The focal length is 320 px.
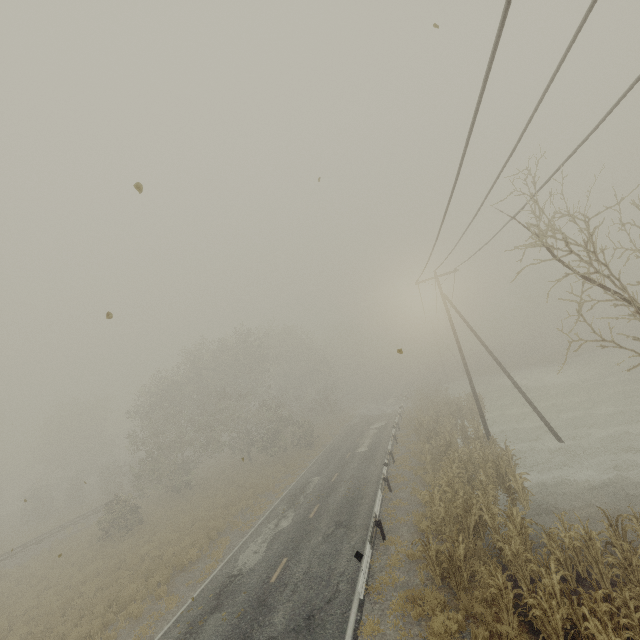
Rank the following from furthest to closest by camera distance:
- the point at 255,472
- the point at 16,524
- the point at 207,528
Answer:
the point at 16,524 > the point at 255,472 > the point at 207,528

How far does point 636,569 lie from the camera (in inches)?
299

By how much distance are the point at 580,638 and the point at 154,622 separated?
1425 centimetres

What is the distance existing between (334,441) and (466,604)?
27.1 m

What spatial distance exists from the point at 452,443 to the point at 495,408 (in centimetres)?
1665

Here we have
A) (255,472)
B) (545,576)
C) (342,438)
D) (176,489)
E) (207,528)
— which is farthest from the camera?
(342,438)

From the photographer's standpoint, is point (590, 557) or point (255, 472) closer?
point (590, 557)

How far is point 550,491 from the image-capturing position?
14.5m

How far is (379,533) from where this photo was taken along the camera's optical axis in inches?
564

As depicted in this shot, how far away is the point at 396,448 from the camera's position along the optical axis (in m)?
26.6

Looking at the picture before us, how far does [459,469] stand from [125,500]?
2385 centimetres

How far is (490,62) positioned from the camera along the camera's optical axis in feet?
13.4

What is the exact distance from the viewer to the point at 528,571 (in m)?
9.41

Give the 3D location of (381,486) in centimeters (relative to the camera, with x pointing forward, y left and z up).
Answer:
(1753, -337, -912)

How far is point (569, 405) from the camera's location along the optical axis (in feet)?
88.7

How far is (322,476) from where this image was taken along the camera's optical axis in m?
24.0

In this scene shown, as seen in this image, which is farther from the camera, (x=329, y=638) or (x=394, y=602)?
(x=394, y=602)

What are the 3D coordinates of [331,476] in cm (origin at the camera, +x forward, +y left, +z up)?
(2336, -84, -1142)

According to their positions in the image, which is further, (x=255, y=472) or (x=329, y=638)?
(x=255, y=472)
